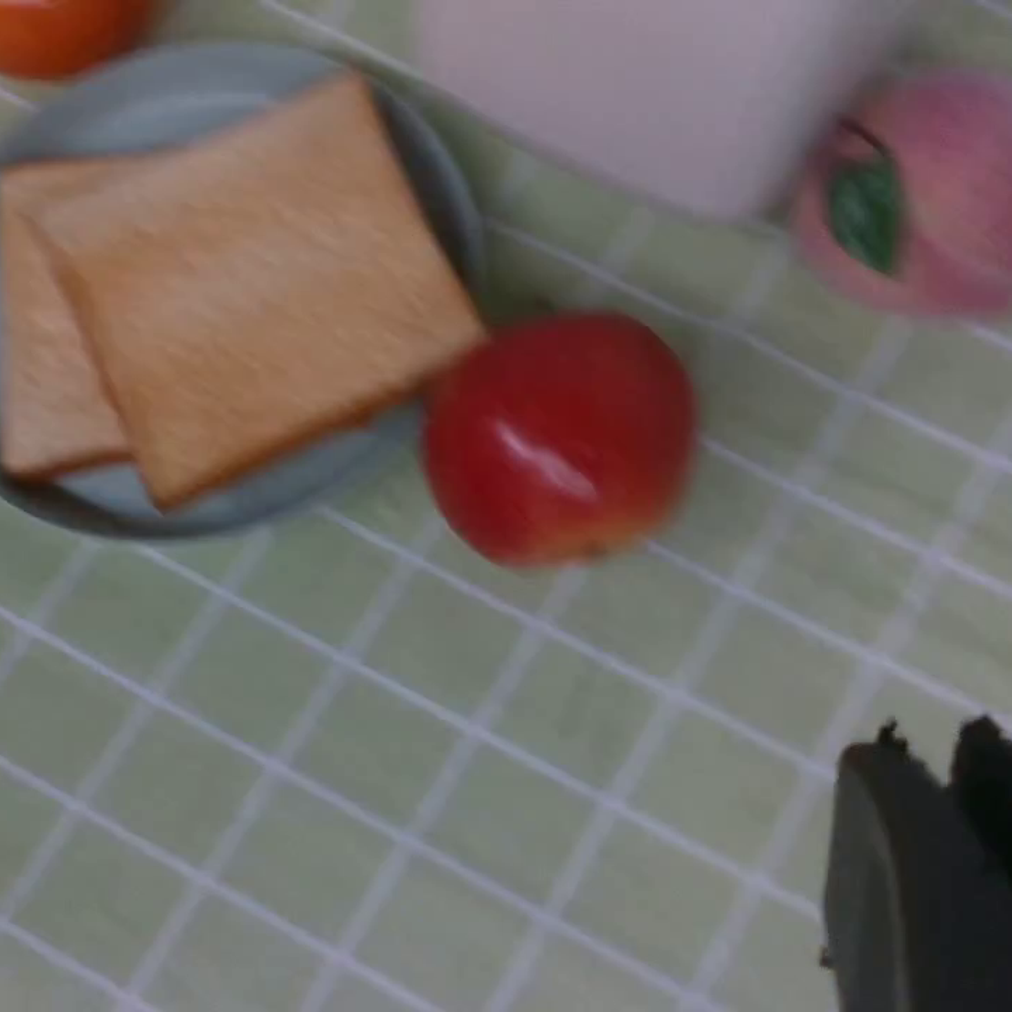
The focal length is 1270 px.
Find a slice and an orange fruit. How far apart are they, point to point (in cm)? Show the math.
Slice: at (279, 311), depth ≈ 39.6 cm
Orange fruit: at (54, 51), depth ≈ 43.1 cm
Gap in the image plane ≈ 12.2 cm
Depth gap = 43.1 - 39.6 = 3.5 cm
Distance = √(gap in the image plane² + depth gap²) = √(12.2² + 3.5²) = 12.7 cm
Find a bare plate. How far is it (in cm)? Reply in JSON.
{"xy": [184, 89], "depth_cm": 44.8}
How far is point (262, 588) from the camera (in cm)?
40.9
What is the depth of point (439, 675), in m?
0.396
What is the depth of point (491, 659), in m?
0.396
